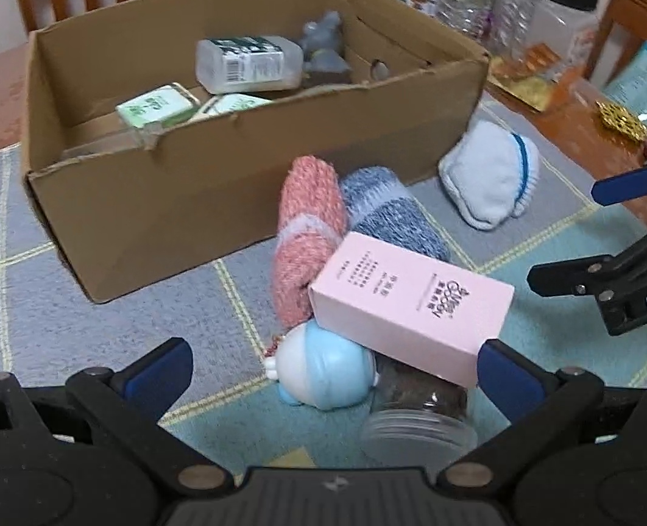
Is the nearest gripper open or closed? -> It is open
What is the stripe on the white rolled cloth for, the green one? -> The stripe on the white rolled cloth is blue, not green, and it looks like simple trim.
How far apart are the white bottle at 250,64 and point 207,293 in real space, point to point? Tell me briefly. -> distance from the white bottle at 250,64 to point 207,293 is roughly 0.202 m
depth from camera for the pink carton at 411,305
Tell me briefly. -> The distance from the camera to the pink carton at 411,305 is 0.178 m.
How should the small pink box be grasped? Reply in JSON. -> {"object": "small pink box", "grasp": "pinch opposite sides", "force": "gentle", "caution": "avoid crushing the carton"}
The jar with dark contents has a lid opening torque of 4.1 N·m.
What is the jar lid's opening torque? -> The jar lid's opening torque is 4.1 N·m.
